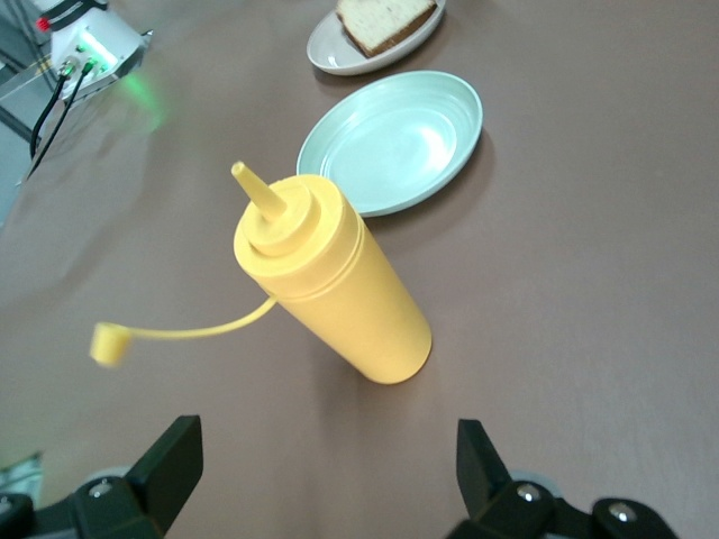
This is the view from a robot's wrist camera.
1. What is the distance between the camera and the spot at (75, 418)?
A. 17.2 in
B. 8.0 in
A
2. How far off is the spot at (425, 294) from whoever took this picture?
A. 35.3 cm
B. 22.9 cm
A
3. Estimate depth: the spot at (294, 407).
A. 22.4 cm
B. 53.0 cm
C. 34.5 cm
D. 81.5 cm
C
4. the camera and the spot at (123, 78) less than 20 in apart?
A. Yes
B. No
B
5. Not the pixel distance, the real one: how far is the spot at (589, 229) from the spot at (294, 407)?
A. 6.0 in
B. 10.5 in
B
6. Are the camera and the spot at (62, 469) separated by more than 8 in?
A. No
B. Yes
B
